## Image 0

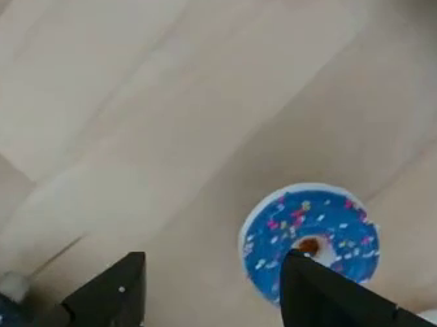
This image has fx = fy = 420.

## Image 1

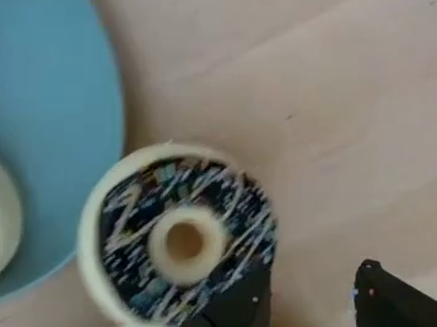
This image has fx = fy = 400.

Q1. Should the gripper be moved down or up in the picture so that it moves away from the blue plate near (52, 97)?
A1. Down

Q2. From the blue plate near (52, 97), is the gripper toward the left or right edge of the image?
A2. Right

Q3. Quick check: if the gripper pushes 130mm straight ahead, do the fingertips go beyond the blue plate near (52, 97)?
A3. Yes

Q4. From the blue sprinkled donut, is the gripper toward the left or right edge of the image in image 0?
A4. Left

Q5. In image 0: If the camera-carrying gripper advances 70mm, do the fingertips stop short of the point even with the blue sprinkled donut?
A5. No

